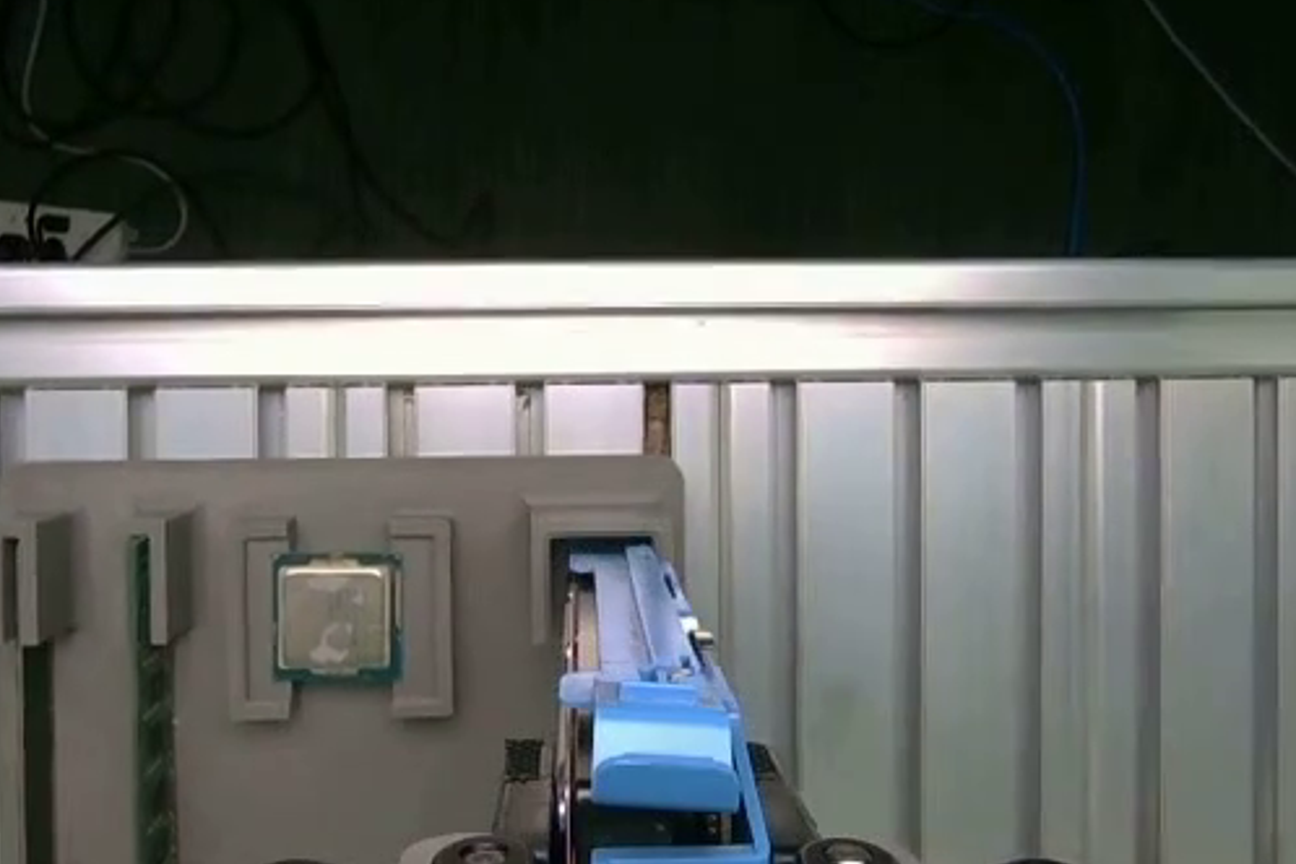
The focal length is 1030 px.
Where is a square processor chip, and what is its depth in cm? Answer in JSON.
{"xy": [334, 618], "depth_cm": 30.0}
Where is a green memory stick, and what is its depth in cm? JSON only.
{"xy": [154, 727], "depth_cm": 29.7}
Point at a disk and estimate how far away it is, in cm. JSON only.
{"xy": [638, 649], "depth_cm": 17.4}
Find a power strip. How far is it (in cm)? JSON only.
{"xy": [3, 225], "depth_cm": 112.3}
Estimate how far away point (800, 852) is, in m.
0.116
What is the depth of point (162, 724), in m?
0.301
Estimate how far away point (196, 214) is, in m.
1.136
